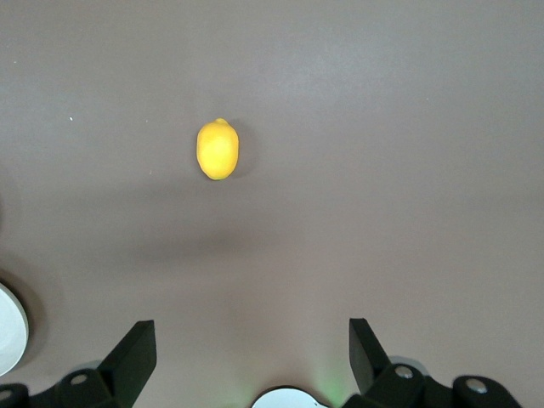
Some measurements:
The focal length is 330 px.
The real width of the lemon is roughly 6.0 cm.
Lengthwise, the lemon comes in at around 9.0 cm.
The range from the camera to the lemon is 47.0 cm.
